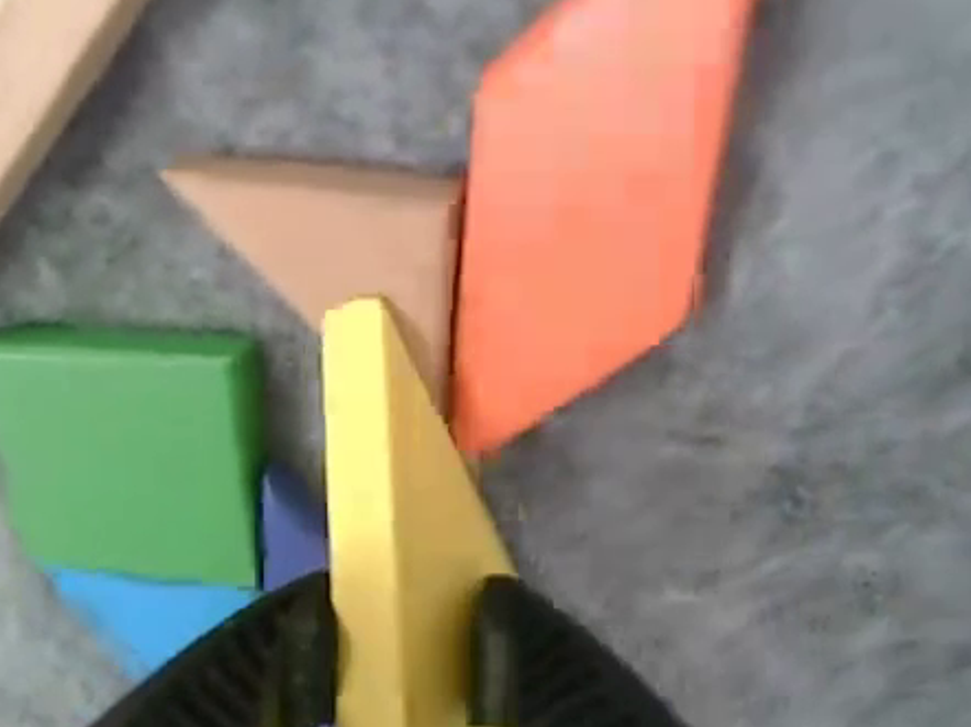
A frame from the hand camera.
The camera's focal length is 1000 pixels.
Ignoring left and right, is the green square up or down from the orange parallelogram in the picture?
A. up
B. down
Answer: B
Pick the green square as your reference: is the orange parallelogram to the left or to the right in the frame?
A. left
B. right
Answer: B
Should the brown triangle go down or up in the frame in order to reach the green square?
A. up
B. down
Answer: B
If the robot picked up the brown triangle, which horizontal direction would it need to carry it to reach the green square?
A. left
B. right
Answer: A
